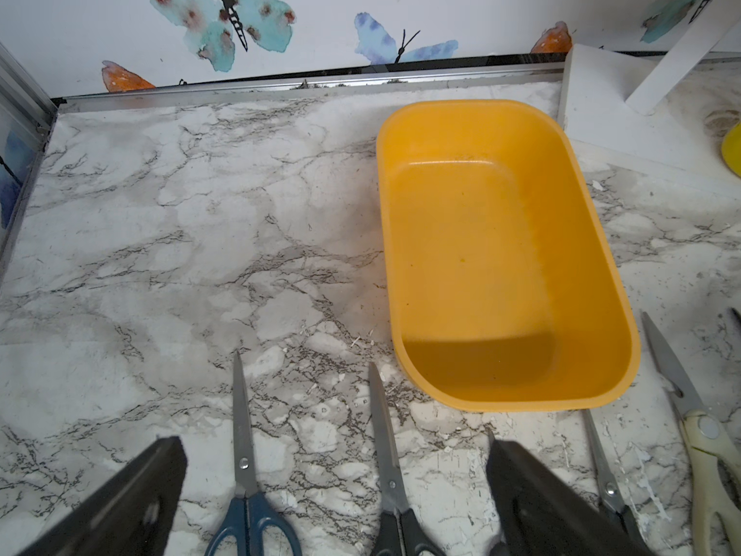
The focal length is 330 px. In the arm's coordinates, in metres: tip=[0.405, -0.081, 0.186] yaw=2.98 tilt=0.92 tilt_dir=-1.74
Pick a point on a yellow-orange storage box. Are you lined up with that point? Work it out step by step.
Yellow-orange storage box: pixel (470, 108)
Going straight down, the gripper lands at: (335, 445)
Gap right in the image: about 0.124 m
Gap up in the image: about 0.255 m
Image right, in the arm's axes = (cos(yaw), sin(yaw)) = (cos(2.98), sin(2.98)) = (-0.987, 0.161)
Image up, in the arm's axes = (-sin(yaw), cos(yaw)) = (-0.161, -0.987)
Move = gap right * image right + gap up * image up = 0.124 * (-0.987, 0.161) + 0.255 * (-0.161, -0.987) = (-0.163, -0.232) m
Target = tip + move = (0.405, -0.081) + (-0.163, -0.232) = (0.242, -0.313) m
Length of the move = sqrt((-0.163)^2 + (-0.232)^2) = 0.284 m
Lined up (within 0.02 m)? 0.284 >= 0.02, so no
